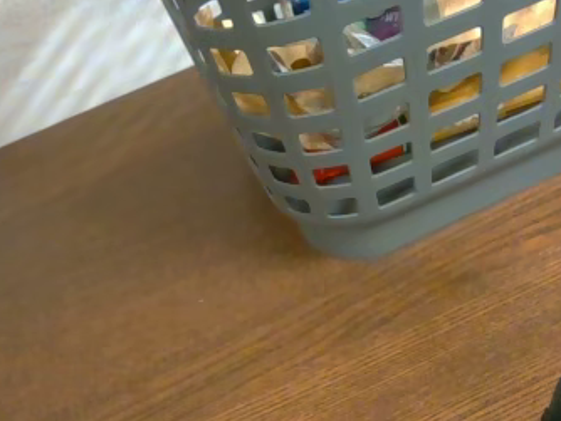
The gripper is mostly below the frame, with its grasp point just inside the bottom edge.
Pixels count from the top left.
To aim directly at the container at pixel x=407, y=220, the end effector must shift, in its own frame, down.
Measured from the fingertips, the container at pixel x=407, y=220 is 230mm away.
